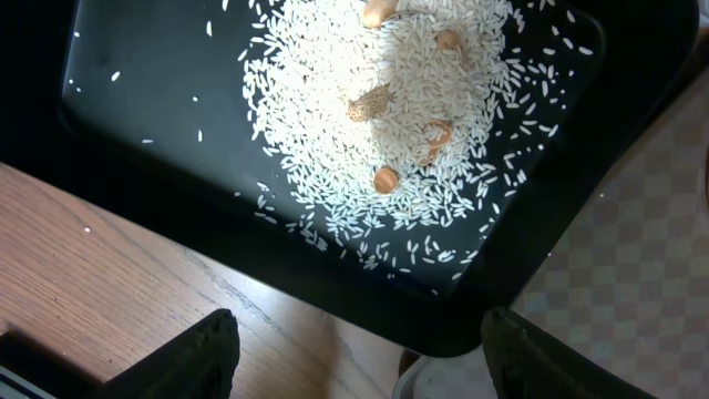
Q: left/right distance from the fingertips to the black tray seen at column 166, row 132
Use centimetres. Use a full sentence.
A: To be in line with the black tray seen at column 166, row 132, the fingertips should slide 10.5 centimetres to the left.
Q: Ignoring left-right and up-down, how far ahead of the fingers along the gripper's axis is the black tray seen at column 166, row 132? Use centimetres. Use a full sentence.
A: The along-axis distance from the fingertips to the black tray seen at column 166, row 132 works out to 12.3 centimetres.
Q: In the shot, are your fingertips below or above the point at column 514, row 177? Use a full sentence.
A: The fingertips appear below the point at column 514, row 177 in the shot.
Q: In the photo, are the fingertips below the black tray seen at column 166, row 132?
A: Yes.
